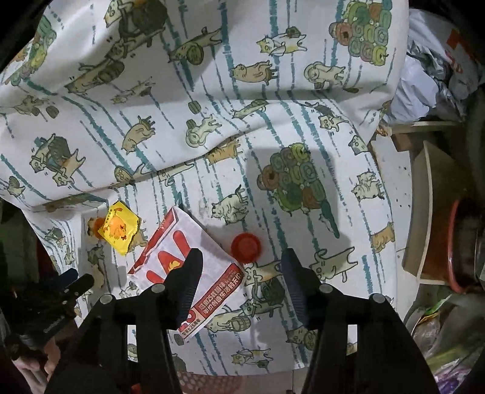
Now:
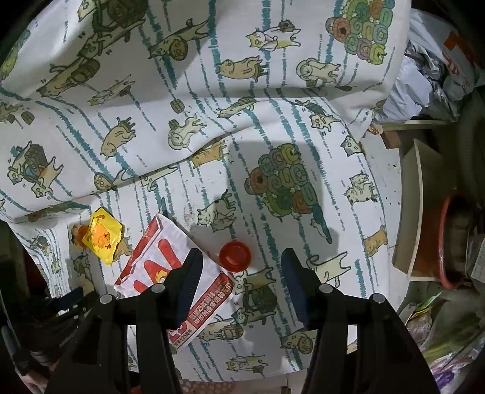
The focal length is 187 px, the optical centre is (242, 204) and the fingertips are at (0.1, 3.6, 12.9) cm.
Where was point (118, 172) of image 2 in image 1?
[138, 166]
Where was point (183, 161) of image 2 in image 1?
[200, 158]
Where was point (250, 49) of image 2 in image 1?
[261, 54]
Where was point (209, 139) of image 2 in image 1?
[224, 138]
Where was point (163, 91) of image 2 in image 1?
[181, 93]
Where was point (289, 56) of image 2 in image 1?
[297, 60]
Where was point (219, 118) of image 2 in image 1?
[233, 119]
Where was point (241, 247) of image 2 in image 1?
[252, 239]
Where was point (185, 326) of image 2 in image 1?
[194, 315]
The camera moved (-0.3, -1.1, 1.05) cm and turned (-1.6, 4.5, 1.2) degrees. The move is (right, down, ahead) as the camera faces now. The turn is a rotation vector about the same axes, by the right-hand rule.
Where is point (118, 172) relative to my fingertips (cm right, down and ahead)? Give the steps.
In image 1: (138, 166)
Lens distortion: large, but it mostly cancels out here
Corrected for the turn = (138, 166) rotated by (1.6, -4.5, -1.2) degrees = (116, 161)
Shift in y = 161 − 172 = -11 px
Pixels from centre = 161 − 204 = -43 px
Depth = (focal length × move down − pixels from centre × move ahead) ÷ shift = (187 × (-1.1) − (-43) × 1.05) ÷ (-11) = (-205.7 − (-45.15)) ÷ (-11) = -160.55 ÷ (-11) = 14.6 cm
Right of the camera ≈ -11.7 cm
Down from the camera ≈ -3.0 cm
Offset = (right, down, depth) − fingertips = (-11.7, -3.0, 14.6) − (0.1, 3.6, 12.9) = (-11.8, -6.6, 1.7) cm
If I closed now, would that point be between the fingertips? no
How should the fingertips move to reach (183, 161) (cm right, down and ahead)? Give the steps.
In image 1: (200, 158)
Lens distortion: small
Corrected for the turn = (200, 158) rotated by (1.6, -4.5, -1.2) degrees = (183, 152)
Shift in y = 152 − 161 = -9 px, too small to triangulate
Depth by eye ≈ 19.7 cm
Right of the camera ≈ -6.5 cm
Down from the camera ≈ -4.7 cm
Offset = (right, down, depth) − fingertips = (-6.5, -4.7, 19.7) − (0.1, 3.6, 12.9) = (-6.6, -8.3, 6.8) cm
If I closed now, would that point be between the fingertips? no
